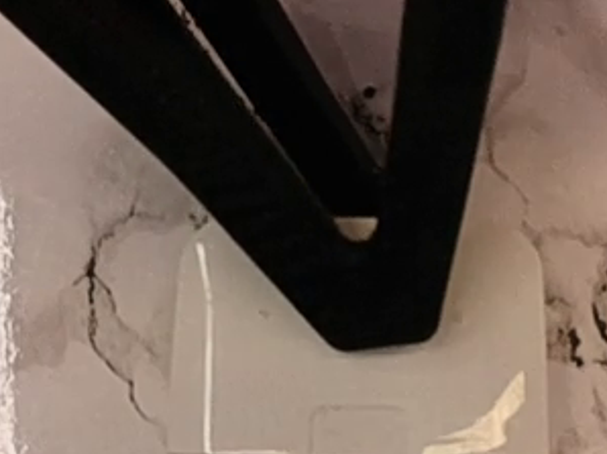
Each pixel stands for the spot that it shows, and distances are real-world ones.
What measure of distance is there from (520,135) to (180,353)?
7.7 centimetres

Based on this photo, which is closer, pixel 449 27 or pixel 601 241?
pixel 449 27

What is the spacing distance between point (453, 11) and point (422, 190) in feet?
0.072

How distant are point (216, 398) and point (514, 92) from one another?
0.085 meters

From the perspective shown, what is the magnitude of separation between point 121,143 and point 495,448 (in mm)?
88

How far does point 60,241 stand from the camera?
0.124 metres

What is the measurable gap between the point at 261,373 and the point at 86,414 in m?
0.035

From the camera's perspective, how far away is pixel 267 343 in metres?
0.099

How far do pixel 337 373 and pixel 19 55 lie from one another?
0.326 feet

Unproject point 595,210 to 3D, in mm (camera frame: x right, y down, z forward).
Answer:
(55, -4, 125)

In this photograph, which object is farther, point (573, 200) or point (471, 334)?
point (573, 200)

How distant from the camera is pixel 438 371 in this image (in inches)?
3.78

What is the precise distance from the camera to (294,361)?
9.8 cm

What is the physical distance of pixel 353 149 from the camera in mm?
114

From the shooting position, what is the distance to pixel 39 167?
130 mm

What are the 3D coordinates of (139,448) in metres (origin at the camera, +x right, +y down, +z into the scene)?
(-0.027, 0.036, 0.108)

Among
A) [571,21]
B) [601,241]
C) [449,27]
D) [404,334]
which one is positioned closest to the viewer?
[449,27]

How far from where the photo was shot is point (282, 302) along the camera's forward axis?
0.102 meters

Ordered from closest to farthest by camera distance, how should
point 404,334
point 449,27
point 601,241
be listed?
1. point 449,27
2. point 404,334
3. point 601,241

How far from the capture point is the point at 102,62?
7.3 centimetres

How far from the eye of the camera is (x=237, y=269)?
105 millimetres

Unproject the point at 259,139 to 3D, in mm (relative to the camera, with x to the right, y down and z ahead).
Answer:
(-5, -10, 79)
